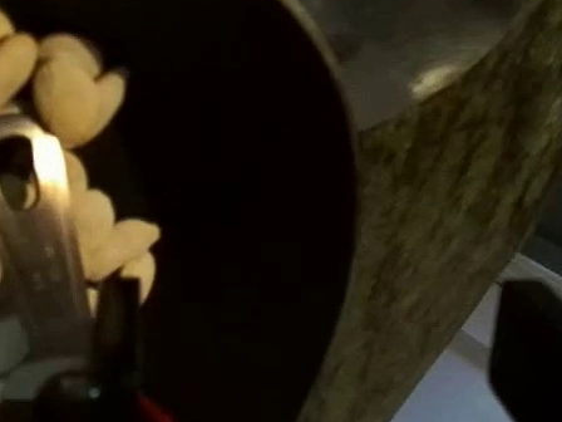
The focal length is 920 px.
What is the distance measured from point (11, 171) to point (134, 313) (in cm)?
5.1

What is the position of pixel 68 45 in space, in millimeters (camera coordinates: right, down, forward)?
(-40, -31, 169)

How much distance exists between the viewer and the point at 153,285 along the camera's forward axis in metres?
0.234

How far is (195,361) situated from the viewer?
0.239 m

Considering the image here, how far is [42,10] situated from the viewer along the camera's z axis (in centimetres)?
15.9

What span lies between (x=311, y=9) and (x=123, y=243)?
6.8 centimetres

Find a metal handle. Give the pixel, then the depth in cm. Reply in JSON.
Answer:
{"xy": [43, 251], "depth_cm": 17.6}

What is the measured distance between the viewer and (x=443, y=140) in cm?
35.1

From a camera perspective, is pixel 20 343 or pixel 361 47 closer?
pixel 20 343

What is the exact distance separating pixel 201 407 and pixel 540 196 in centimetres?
25.9

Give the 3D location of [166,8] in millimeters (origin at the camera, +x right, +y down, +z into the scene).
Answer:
(-20, -36, 161)

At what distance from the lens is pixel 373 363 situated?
41.0 cm

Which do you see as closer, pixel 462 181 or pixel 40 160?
pixel 40 160

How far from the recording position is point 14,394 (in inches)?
7.44

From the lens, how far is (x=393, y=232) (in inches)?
14.20

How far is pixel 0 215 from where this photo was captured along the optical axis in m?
0.170

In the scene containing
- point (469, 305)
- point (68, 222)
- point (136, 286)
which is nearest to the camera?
point (136, 286)

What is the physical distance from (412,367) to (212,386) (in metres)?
0.220
